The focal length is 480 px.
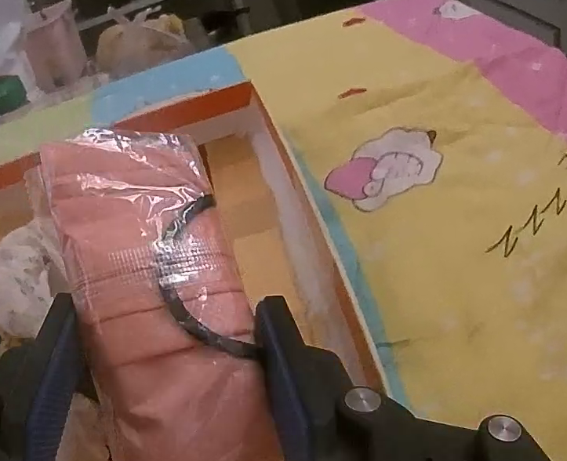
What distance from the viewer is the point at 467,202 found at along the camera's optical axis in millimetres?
200

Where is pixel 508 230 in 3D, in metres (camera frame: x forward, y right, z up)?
(0.183, 0.093, -0.002)

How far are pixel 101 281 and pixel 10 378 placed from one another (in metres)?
0.032

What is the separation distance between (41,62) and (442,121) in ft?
4.267

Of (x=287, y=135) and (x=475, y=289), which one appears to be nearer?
(x=475, y=289)

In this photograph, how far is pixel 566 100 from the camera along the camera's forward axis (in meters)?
0.236

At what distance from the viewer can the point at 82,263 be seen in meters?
0.103

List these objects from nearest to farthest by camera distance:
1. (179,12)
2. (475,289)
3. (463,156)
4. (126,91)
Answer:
(475,289)
(463,156)
(126,91)
(179,12)

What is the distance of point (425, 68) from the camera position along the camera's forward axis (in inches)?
11.70

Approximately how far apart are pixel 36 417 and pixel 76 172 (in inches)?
2.47

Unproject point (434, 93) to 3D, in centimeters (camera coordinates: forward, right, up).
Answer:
(26.8, 9.1, 7.7)

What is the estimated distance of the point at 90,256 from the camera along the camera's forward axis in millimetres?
104

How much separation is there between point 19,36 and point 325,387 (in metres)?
1.363

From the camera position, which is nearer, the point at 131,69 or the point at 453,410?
the point at 453,410

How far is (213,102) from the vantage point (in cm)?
26.1

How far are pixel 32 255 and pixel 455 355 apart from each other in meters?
0.160

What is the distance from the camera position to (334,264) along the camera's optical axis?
15.1 centimetres

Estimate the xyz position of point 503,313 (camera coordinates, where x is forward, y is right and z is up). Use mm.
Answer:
(156, 78, -30)

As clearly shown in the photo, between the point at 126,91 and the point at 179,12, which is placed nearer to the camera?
the point at 126,91

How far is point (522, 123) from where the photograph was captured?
0.231 meters

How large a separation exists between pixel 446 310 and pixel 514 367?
0.034 metres

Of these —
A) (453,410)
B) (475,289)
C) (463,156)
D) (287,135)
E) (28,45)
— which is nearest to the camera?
(453,410)

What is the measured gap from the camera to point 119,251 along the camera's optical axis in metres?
0.106
